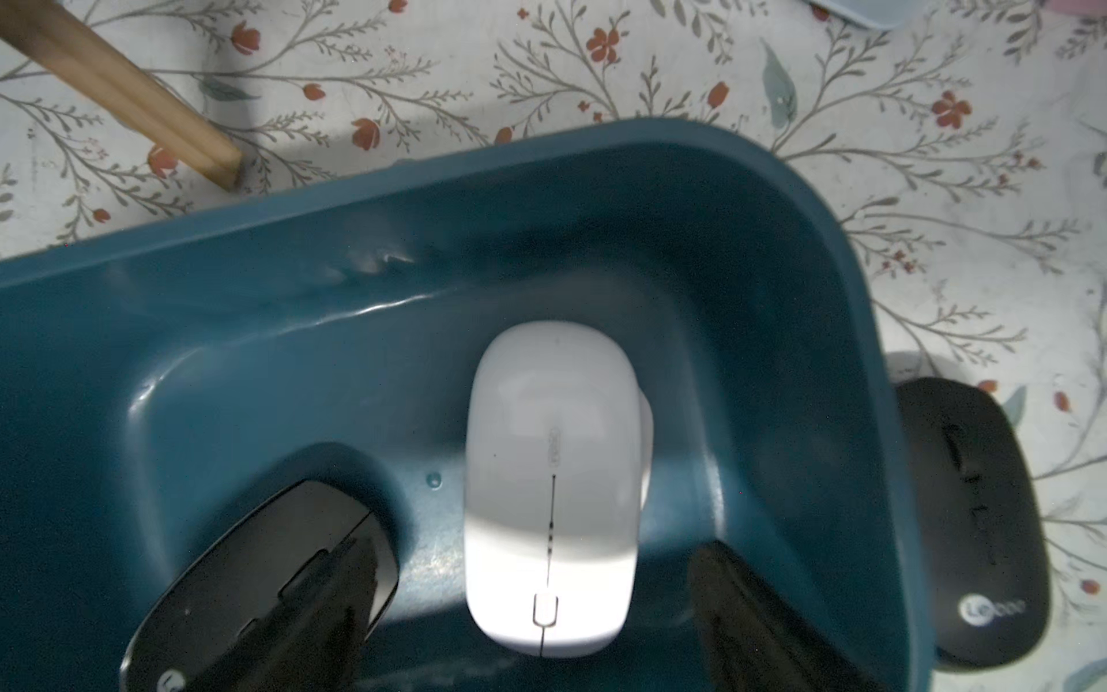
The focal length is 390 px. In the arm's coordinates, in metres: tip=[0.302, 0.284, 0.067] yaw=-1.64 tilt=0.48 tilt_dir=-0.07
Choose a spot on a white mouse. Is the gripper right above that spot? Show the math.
White mouse: at (559, 443)
Where the gripper would land: (539, 519)
Gap right in the picture ≈ 0.007 m
Gap up in the picture ≈ 0.022 m
Picture right, in the arm's axes = (cos(yaw), sin(yaw)) = (cos(-1.64), sin(-1.64)) = (-0.069, -0.998)
Picture up, in the arm's axes = (-sin(yaw), cos(yaw)) = (0.998, -0.069)
Move = gap right × picture right + gap up × picture up = 0.007 × (-0.069, -0.998) + 0.022 × (0.998, -0.069) = (0.021, -0.009) m
Goal = tip + move = (0.302, 0.284) + (0.021, -0.009) = (0.323, 0.275) m
Length of the move = √(0.021² + (-0.009)²) = 0.023 m
Lined up (within 0.02 m)? 0.023 ≥ 0.02, so no
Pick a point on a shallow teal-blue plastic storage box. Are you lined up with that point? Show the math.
Shallow teal-blue plastic storage box: at (232, 352)
Where the gripper would land: (539, 519)
Gap right in the picture ≈ -0.116 m
Gap up in the picture ≈ 0.046 m
Picture right, in the arm's axes = (cos(yaw), sin(yaw)) = (cos(-1.64), sin(-1.64)) = (-0.069, -0.998)
Picture up, in the arm's axes = (-sin(yaw), cos(yaw)) = (0.998, -0.069)
Move = gap right × picture right + gap up × picture up = -0.116 × (-0.069, -0.998) + 0.046 × (0.998, -0.069) = (0.054, 0.113) m
Goal = tip + move = (0.302, 0.284) + (0.054, 0.113) = (0.356, 0.397) m
Length of the move = √(0.054² + 0.113²) = 0.125 m
Lined up (within 0.02 m)? 0.125 ≥ 0.02, so no
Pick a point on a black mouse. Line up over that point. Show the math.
Black mouse: at (986, 558)
Where the gripper would land: (539, 519)
Gap right in the picture ≈ 0.144 m
Gap up in the picture ≈ -0.014 m
Picture right, in the arm's axes = (cos(yaw), sin(yaw)) = (cos(-1.64), sin(-1.64)) = (-0.069, -0.998)
Picture up, in the arm's axes = (-sin(yaw), cos(yaw)) = (0.998, -0.069)
Move = gap right × picture right + gap up × picture up = 0.144 × (-0.069, -0.998) + (-0.014) × (0.998, -0.069) = (-0.024, -0.143) m
Goal = tip + move = (0.302, 0.284) + (-0.024, -0.143) = (0.278, 0.141) m
Length of the move = √((-0.024)² + (-0.143)²) = 0.145 m
Already lined up (within 0.02 m)? 0.145 ≥ 0.02, so no
